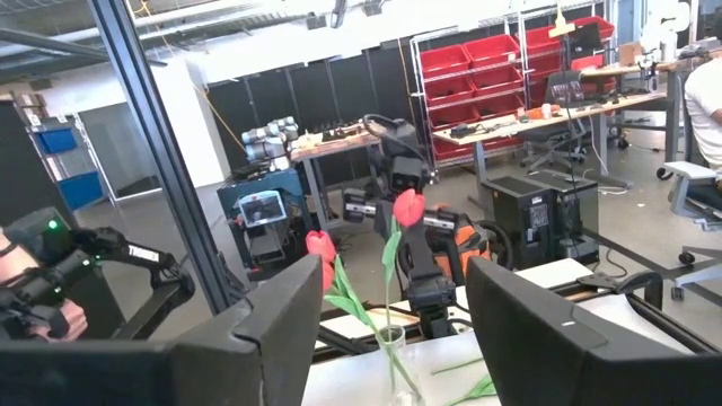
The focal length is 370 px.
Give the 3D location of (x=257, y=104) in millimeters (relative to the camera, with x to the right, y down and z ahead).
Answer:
(-1225, -1167, 4256)

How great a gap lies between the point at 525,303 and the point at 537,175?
261.0cm

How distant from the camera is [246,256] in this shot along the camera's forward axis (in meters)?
2.756

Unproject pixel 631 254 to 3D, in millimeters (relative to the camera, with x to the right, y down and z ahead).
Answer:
(1661, 310, 2239)

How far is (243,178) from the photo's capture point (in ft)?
8.555

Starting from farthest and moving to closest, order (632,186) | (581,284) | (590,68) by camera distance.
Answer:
(590,68) → (632,186) → (581,284)

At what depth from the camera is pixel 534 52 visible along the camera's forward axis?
3.988m

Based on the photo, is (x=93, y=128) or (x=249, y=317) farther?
(x=93, y=128)

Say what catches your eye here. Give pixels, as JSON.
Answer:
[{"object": "glass vase", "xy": [389, 343]}]

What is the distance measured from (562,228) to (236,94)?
3.623 m

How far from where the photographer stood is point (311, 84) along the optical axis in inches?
167.83

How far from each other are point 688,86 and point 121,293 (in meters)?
4.070

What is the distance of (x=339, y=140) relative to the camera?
2.778 meters

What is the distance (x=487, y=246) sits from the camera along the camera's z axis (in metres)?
1.995

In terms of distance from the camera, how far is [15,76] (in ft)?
12.383

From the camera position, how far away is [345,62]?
424.2 centimetres

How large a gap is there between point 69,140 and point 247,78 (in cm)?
186.0

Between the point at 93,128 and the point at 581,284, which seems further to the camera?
the point at 93,128
